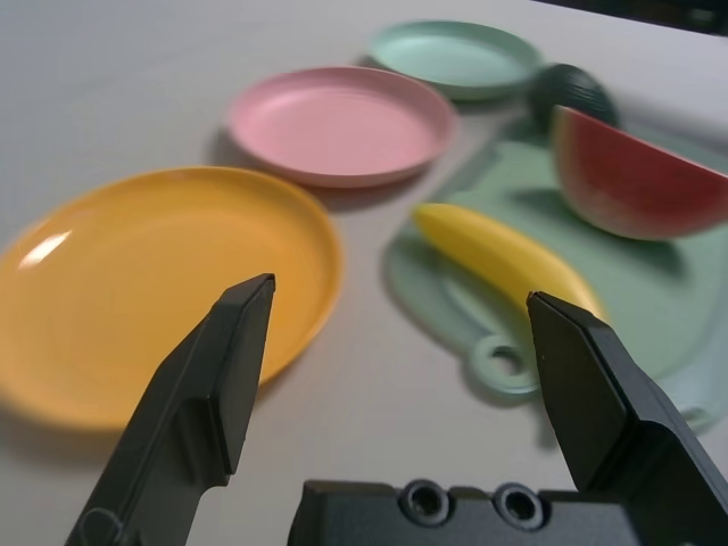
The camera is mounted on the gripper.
### How far are the surface at x=698, y=355 and the surface at x=620, y=315 from each other?
43 mm

### Of the surface at x=620, y=315 and the surface at x=474, y=470, which one is farther from the camera?
the surface at x=620, y=315

### How much farther than the surface at x=74, y=370 is the surface at x=108, y=257 from the camera?
58 mm

### I want the one farther from the camera, the surface at x=625, y=466 or the surface at x=698, y=355.
the surface at x=698, y=355

### i need the depth for the surface at x=112, y=272
289 mm

